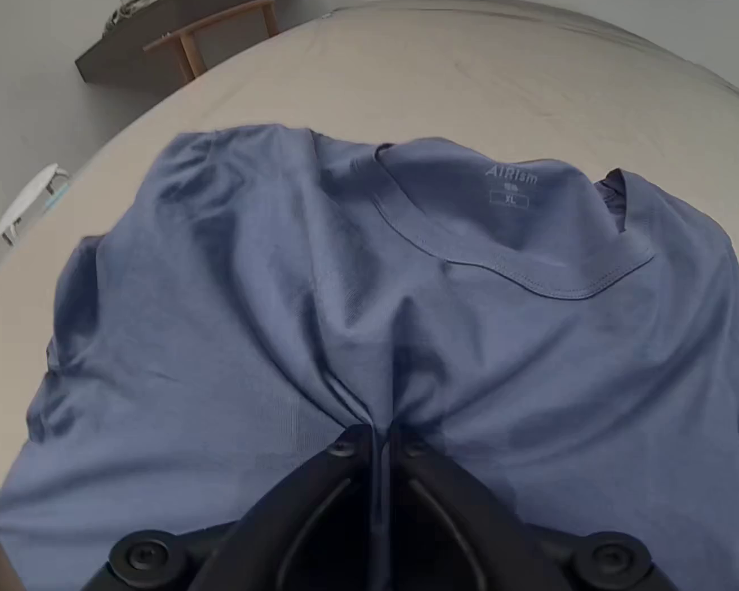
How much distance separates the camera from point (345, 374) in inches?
4.34

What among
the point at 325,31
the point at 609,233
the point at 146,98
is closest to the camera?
the point at 609,233

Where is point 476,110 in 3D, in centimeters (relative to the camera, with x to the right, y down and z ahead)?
(9.3, -16.2, 24.0)

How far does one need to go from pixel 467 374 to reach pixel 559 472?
52mm

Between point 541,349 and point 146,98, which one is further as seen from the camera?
point 146,98

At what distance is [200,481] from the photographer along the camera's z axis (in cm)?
10.1

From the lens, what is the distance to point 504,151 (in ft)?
0.656

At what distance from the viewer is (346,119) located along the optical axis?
0.829 feet

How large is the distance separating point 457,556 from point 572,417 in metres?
0.070

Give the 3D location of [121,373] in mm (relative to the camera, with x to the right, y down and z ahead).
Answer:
(-124, 39, 127)

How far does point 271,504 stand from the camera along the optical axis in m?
0.062

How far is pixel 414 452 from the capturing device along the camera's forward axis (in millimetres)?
85

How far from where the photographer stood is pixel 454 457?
101 millimetres

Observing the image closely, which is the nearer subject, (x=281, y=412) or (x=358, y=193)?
(x=281, y=412)

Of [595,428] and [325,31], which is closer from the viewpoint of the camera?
[595,428]

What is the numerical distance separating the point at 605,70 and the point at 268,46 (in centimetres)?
64.5

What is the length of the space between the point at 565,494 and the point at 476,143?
0.220 meters

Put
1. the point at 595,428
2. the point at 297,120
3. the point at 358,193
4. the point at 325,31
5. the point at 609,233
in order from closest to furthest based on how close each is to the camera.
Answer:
the point at 595,428
the point at 609,233
the point at 358,193
the point at 297,120
the point at 325,31

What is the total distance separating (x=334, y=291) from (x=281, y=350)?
32 millimetres

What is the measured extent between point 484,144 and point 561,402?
0.610ft

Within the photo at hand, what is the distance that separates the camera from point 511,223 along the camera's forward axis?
0.476 ft

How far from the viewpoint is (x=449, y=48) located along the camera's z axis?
36.7cm

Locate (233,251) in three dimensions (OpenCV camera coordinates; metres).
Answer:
(-0.071, -0.022, 0.156)
